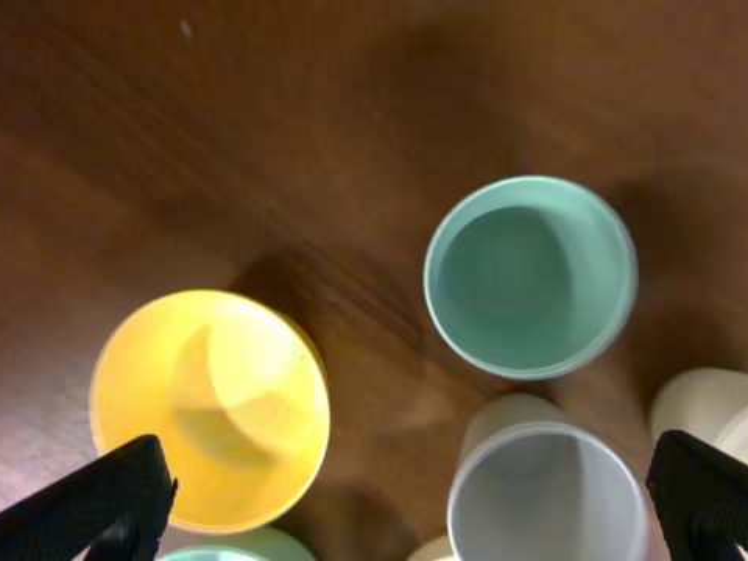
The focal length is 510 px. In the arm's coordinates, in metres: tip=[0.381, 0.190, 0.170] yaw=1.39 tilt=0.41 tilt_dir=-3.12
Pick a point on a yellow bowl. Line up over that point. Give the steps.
Yellow bowl: pixel (208, 381)
Where the gripper would land: (443, 327)
Error right in the picture ≈ -0.132 m
Error up in the picture ≈ -0.032 m
Picture right, in the arm's axes = (cos(yaw), sin(yaw)) = (cos(1.39), sin(1.39)) = (0.180, 0.984)
Picture up, in the arm's axes = (-sin(yaw), cos(yaw)) = (-0.984, 0.180)
Move = error right × picture right + error up × picture up = -0.132 × (0.180, 0.984) + (-0.032) × (-0.984, 0.180) = (0.008, -0.136) m
New position = tip + move = (0.381, 0.190) + (0.008, -0.136) = (0.389, 0.054) m
Distance to move = √(0.008² + (-0.136)²) = 0.136 m
Lined up before moving (within 0.02 m)? 0.136 ≥ 0.02, so no
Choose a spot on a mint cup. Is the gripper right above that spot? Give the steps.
Mint cup: pixel (530, 259)
Where the gripper would land: (443, 327)
Error right in the picture ≈ 0.044 m
Error up in the picture ≈ 0.038 m
Picture right, in the arm's axes = (cos(yaw), sin(yaw)) = (cos(1.39), sin(1.39)) = (0.180, 0.984)
Picture up, in the arm's axes = (-sin(yaw), cos(yaw)) = (-0.984, 0.180)
Move = error right × picture right + error up × picture up = 0.044 × (0.180, 0.984) + 0.038 × (-0.984, 0.180) = (-0.029, 0.050) m
New position = tip + move = (0.381, 0.190) + (-0.029, 0.050) = (0.352, 0.240) m
Distance to move = √((-0.029)² + 0.050²) = 0.058 m
Lined up (within 0.02 m)? 0.058 ≥ 0.02, so no
